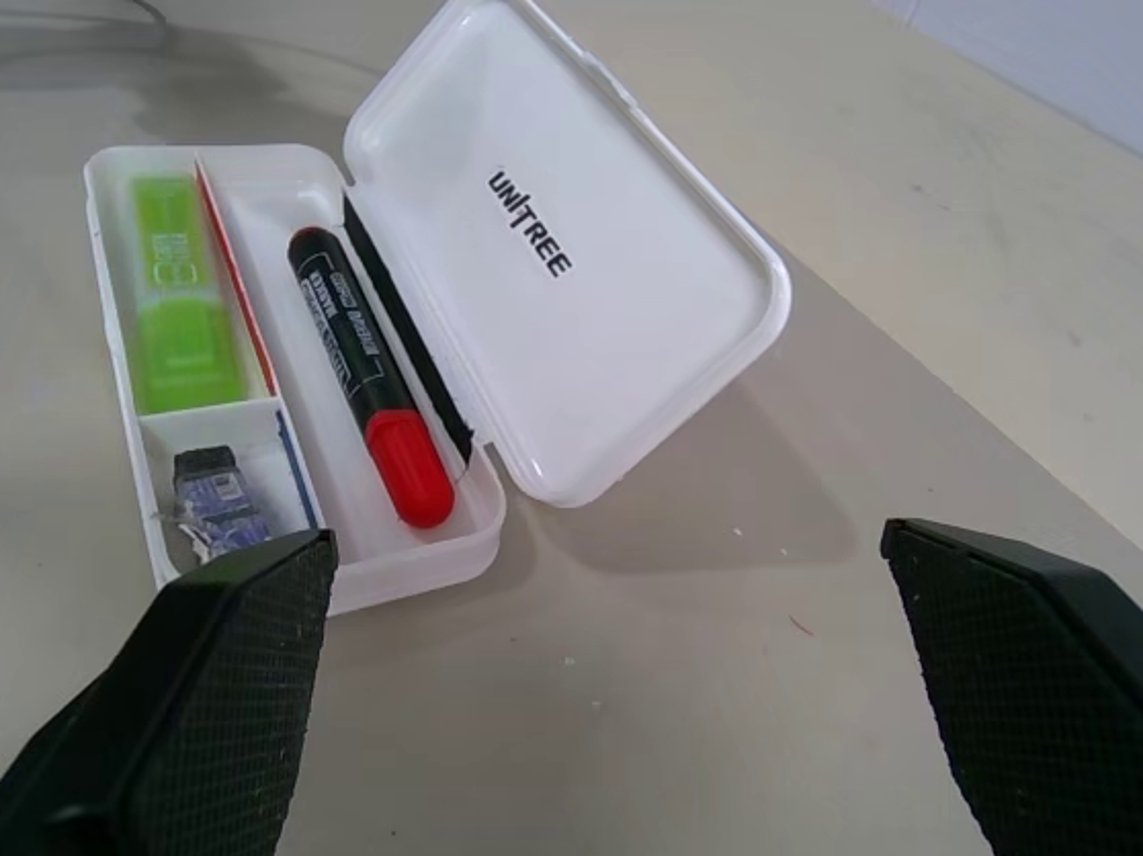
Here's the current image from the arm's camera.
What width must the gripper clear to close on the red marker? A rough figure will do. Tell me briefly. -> Roughly 2 cm.
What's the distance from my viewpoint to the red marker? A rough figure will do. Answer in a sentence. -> Its depth is about 23 cm.
